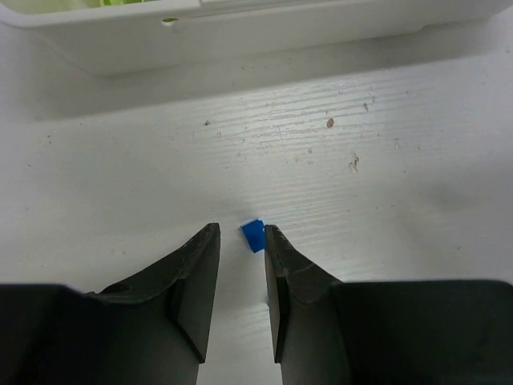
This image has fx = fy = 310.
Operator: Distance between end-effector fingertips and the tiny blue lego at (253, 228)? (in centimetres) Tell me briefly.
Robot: Straight-line range from the fingertips to the tiny blue lego at (253, 228): 1.8cm.
